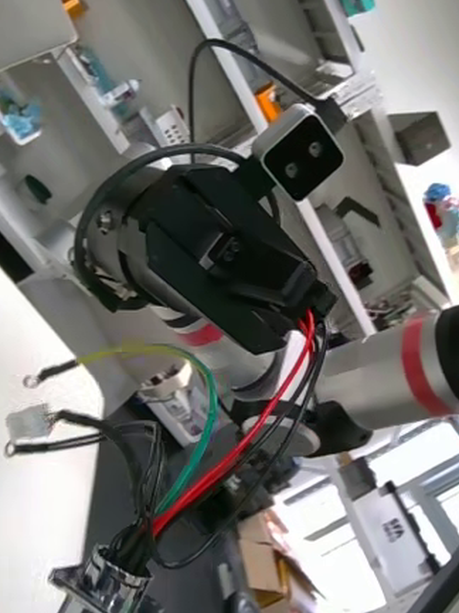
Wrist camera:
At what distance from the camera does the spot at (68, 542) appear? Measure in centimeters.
68.2 centimeters
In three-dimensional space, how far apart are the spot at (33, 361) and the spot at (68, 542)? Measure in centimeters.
28.2 centimeters
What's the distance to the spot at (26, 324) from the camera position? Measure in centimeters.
88.7 centimeters
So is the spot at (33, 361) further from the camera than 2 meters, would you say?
nope
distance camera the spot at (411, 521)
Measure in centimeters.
292.0 centimeters
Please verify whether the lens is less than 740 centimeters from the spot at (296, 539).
yep
